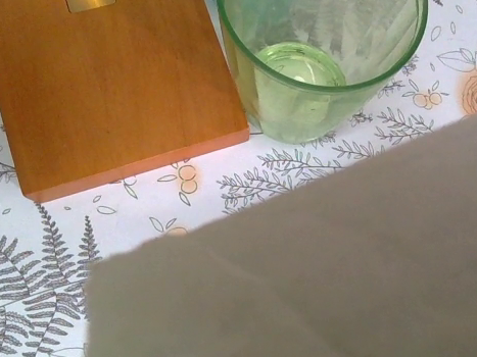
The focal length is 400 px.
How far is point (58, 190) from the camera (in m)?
0.20
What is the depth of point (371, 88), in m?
0.15
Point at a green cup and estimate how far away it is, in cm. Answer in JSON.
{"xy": [317, 38], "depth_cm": 22.9}
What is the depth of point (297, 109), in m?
0.17
